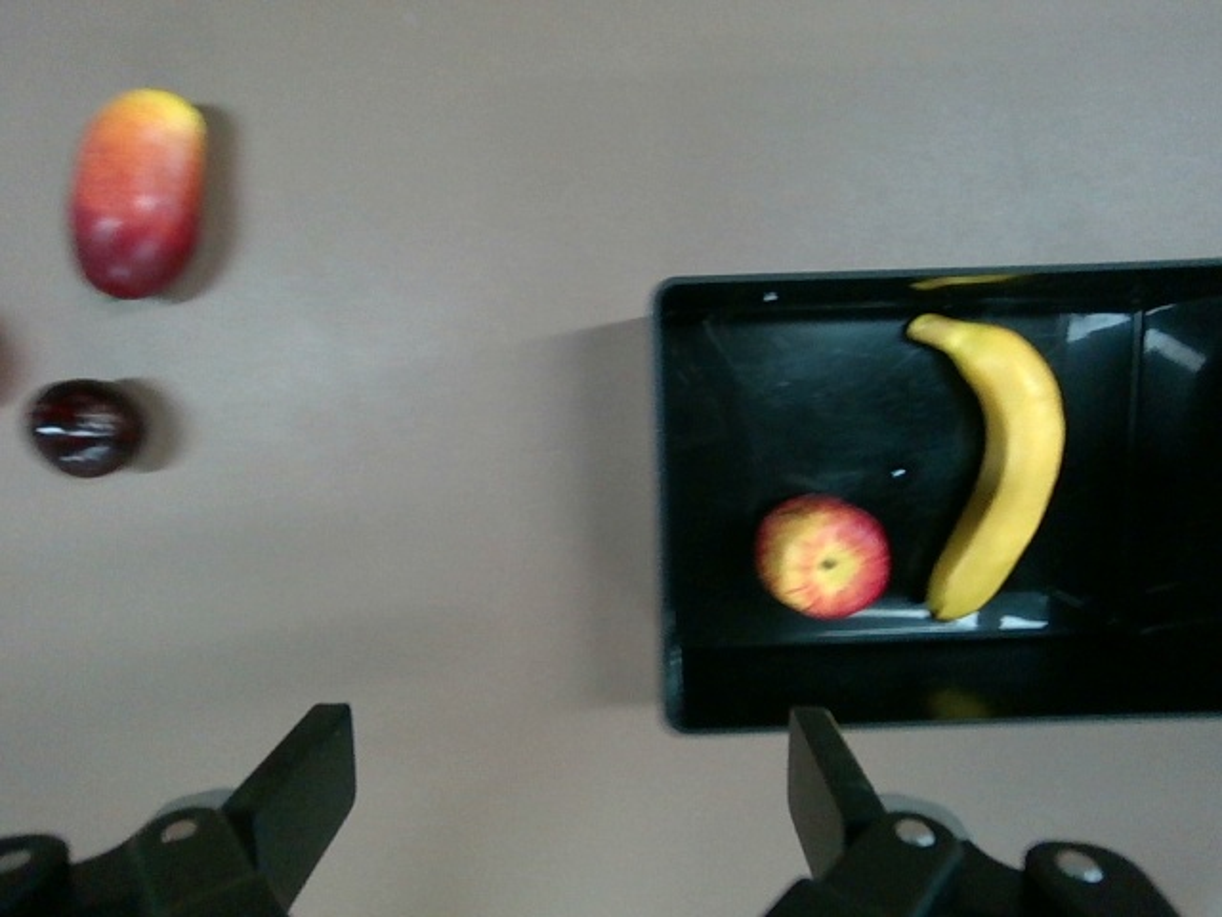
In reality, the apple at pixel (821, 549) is 7.4 cm wide.
